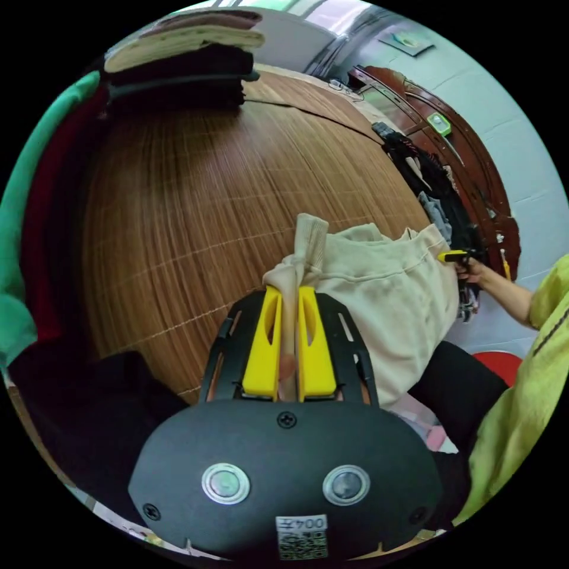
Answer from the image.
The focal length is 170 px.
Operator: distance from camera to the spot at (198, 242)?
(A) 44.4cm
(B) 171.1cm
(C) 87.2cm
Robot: A
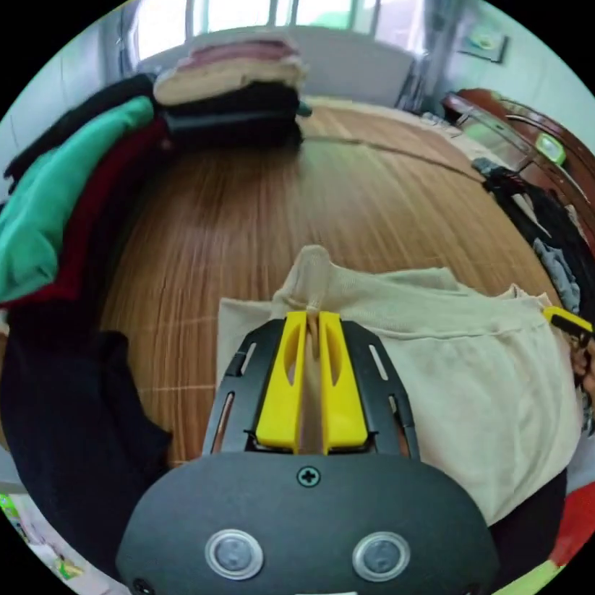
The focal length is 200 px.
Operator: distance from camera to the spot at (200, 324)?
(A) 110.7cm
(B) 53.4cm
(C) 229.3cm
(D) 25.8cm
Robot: B
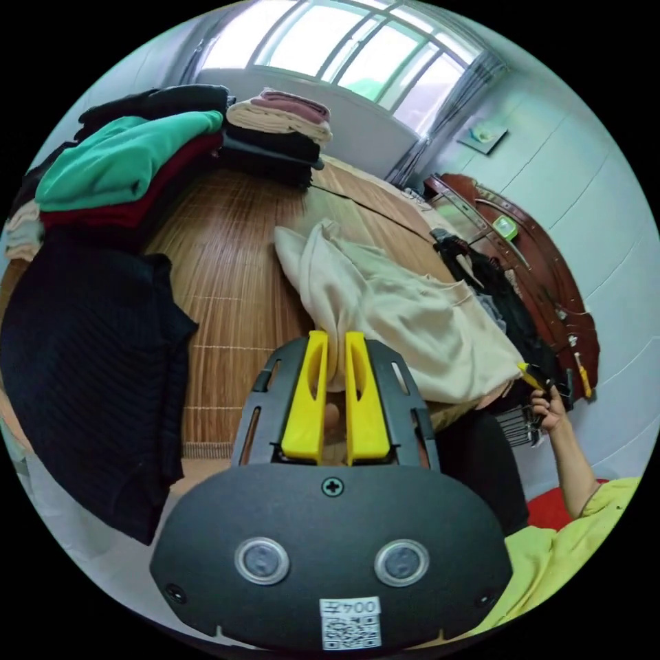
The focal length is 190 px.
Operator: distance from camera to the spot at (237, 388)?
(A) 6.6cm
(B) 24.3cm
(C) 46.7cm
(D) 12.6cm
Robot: C
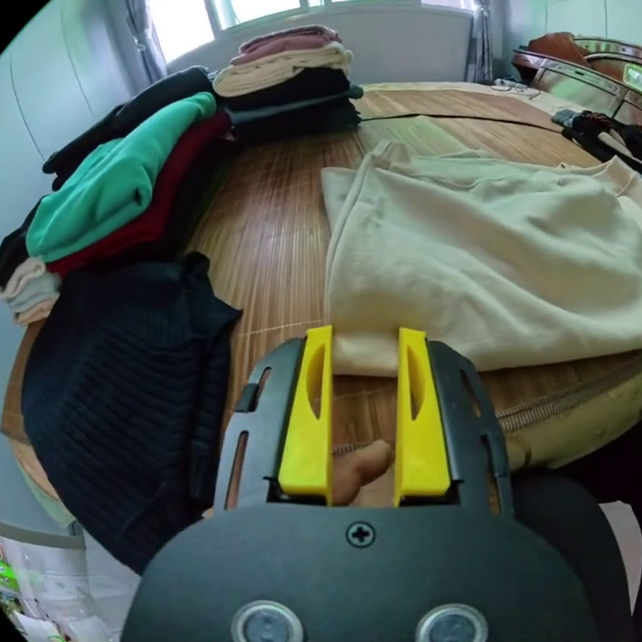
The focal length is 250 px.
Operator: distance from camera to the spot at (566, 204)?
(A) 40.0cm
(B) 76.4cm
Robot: A
